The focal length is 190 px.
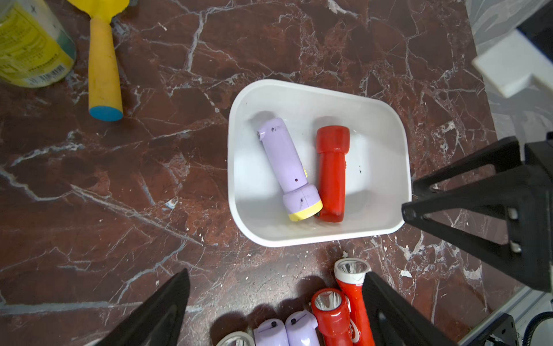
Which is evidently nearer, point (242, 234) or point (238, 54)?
point (242, 234)

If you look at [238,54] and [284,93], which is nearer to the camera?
[284,93]

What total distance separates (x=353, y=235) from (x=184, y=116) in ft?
0.793

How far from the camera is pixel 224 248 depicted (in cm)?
23.6

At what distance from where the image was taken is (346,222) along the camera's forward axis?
27.0cm

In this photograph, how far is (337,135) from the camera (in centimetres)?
25.9

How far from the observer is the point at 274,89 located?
21.6 centimetres

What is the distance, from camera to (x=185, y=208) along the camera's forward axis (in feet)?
0.742

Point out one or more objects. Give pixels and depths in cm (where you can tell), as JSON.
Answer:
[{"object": "yellow toy shovel", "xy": [102, 69], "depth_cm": 18.9}, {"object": "red flashlight", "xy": [331, 174], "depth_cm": 26.1}, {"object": "can", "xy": [29, 45]}, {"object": "lilac flashlight", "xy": [286, 167], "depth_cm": 23.6}]

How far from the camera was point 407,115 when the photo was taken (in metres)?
0.377

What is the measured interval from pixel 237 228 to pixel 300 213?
0.081 metres

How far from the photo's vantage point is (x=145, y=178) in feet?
0.706

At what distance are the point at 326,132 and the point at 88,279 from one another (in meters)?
0.302

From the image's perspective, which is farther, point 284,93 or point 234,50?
point 234,50

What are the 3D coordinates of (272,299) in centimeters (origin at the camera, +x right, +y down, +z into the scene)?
(-0.4, 15.3, 25.0)

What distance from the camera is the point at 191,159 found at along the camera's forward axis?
0.767 feet

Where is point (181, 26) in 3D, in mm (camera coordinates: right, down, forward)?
(-119, -173, 246)

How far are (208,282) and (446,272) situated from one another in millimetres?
432
